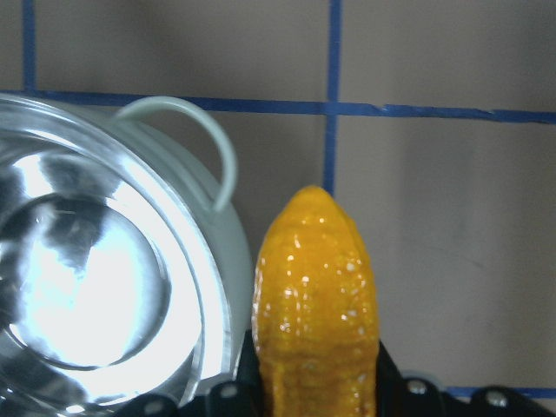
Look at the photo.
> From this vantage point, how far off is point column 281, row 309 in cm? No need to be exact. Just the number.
13
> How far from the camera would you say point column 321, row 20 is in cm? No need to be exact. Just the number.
30
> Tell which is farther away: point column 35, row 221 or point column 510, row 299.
point column 510, row 299
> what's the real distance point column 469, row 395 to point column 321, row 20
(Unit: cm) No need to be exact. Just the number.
32
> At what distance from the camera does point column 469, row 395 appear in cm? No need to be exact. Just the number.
33
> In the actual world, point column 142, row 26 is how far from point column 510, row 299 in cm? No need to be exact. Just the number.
36
